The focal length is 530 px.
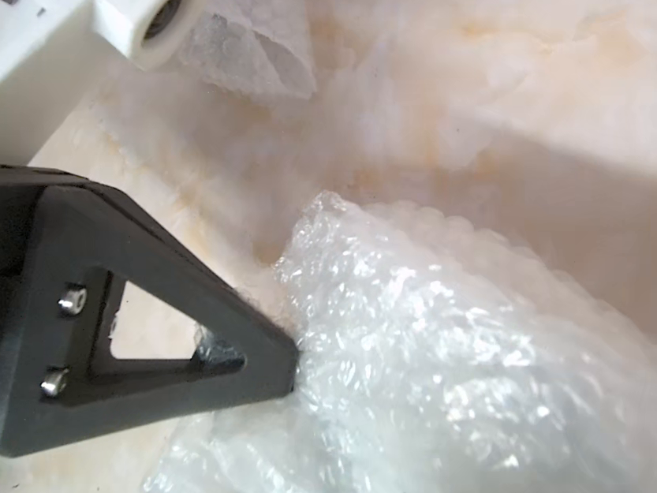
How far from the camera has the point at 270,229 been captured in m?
0.26

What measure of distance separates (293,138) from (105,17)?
143 millimetres

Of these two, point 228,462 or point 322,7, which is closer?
point 228,462

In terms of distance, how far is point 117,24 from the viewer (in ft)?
0.43

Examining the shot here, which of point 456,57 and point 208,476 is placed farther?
point 456,57

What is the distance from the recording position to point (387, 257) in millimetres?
142

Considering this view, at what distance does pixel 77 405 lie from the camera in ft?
0.47

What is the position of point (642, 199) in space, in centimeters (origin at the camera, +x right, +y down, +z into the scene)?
(9.7, -1.4, 16.3)

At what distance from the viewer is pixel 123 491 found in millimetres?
282

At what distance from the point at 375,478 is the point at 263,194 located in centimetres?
16.6

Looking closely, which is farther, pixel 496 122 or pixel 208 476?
pixel 496 122

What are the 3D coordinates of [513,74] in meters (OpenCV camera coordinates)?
(0.071, -0.062, 0.202)

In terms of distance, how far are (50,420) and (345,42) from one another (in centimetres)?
20.4

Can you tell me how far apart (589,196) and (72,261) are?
0.16 m

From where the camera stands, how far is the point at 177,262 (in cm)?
14.7

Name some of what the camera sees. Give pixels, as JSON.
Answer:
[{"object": "bubble wrap", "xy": [451, 390]}]

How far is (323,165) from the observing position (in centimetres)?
25.2

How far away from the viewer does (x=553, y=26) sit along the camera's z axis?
0.20m
